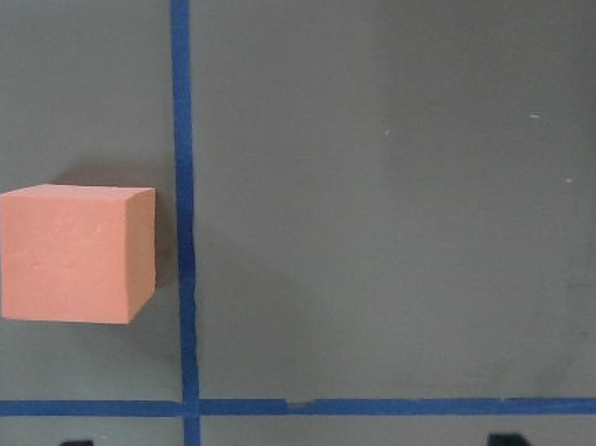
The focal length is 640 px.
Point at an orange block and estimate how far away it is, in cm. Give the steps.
Position in the image: (75, 243)
Edges: (0, 253), (154, 253)
Size in the image = 154 - 0 = 154 px
True size ≈ 7.7 cm
Distance from the camera = focal length · true size / size in the image = 640 · 7.7 / 154 = 32.0 cm
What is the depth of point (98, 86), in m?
0.340
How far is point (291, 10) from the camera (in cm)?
32.7
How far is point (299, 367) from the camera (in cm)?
35.8
